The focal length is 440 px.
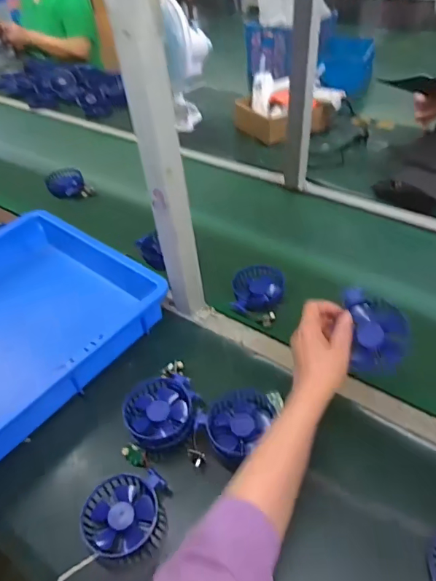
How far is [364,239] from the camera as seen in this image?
876 mm

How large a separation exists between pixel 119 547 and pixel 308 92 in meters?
0.822

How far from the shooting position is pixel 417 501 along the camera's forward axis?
524 mm

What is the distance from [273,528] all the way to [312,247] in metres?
0.588

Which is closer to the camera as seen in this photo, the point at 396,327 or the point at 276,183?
the point at 396,327

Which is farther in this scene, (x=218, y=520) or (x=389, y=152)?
(x=389, y=152)

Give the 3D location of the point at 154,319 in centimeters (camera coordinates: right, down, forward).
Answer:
(-10.5, 4.9, 73.4)

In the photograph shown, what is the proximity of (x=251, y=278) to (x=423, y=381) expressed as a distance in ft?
1.041

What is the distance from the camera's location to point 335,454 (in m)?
0.559

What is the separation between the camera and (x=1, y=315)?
84.5 cm

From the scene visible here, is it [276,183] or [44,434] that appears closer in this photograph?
[44,434]

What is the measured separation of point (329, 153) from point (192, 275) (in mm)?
583

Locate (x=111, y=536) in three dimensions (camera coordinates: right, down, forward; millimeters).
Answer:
(-125, 289, 518)

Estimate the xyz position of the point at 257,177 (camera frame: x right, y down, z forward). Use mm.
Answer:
(96, -275, 1066)

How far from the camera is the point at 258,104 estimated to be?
4.034ft

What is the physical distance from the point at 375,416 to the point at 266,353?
0.193m

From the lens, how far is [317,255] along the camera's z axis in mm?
894

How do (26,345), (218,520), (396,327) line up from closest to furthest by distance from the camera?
(218,520) < (396,327) < (26,345)

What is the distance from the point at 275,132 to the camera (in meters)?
1.156

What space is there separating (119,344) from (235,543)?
14.09 inches

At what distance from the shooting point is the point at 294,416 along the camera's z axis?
48.1 cm

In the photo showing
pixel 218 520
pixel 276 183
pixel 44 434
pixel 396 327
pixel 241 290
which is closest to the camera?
pixel 218 520

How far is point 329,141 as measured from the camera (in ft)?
3.788
